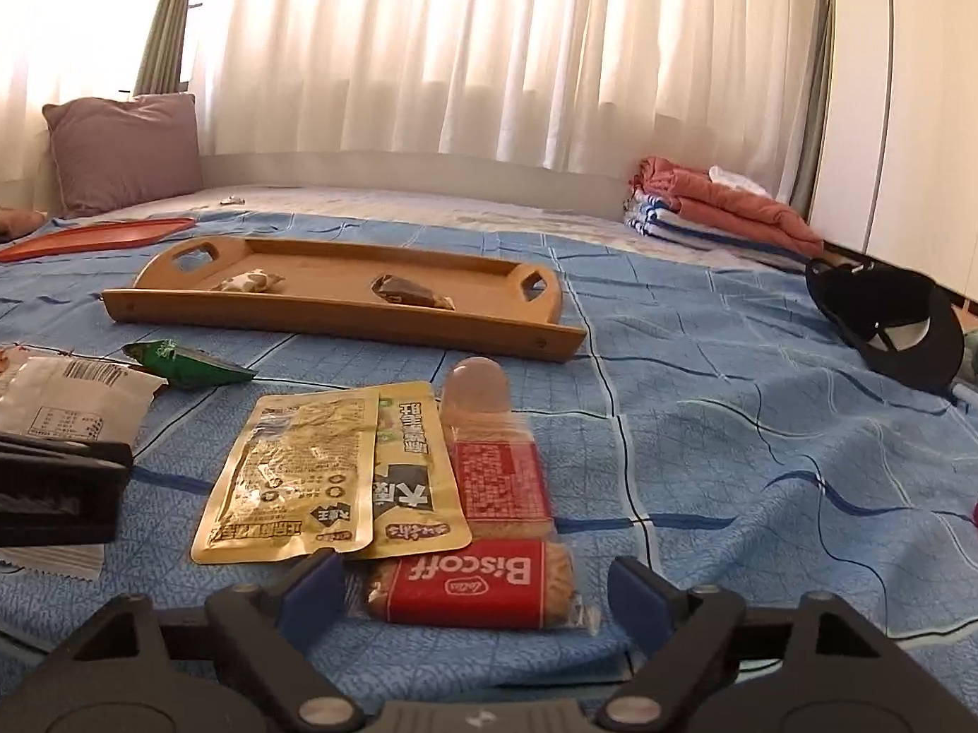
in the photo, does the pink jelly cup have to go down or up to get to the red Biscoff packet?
down

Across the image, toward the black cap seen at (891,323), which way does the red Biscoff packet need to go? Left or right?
right

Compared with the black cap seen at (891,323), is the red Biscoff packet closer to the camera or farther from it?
closer

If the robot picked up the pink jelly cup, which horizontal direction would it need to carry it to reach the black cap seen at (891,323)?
right

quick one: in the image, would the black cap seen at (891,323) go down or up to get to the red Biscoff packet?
down

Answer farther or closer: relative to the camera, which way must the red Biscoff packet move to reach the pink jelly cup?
farther

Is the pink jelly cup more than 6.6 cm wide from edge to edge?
no

